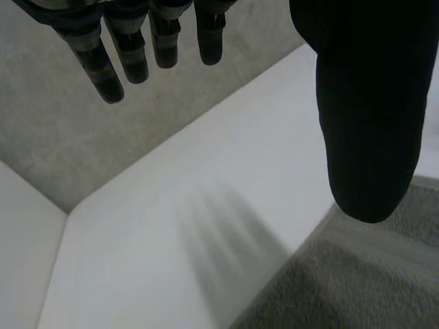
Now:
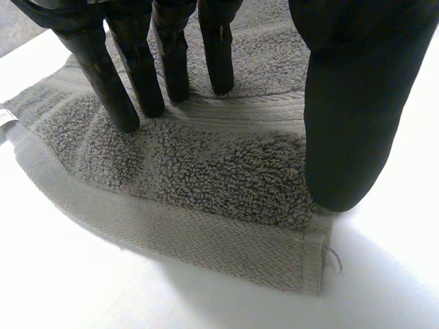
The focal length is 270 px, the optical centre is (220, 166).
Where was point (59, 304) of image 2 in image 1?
out of view
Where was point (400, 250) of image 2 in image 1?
out of view
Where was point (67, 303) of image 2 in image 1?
out of view
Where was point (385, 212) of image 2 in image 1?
out of view
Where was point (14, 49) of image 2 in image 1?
[199, 117]
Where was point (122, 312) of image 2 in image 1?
out of view
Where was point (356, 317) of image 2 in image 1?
out of view
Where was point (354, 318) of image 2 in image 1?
out of view
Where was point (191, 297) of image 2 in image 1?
out of view
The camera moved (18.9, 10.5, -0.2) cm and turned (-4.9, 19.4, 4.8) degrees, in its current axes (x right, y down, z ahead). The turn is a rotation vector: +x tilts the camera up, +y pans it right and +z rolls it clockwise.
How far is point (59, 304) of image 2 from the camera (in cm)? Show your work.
In image 1: out of view, so can't triangulate
Depth ≈ 25.6 cm
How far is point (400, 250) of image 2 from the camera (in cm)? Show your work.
In image 1: out of view, so can't triangulate
Depth ≈ 24.5 cm
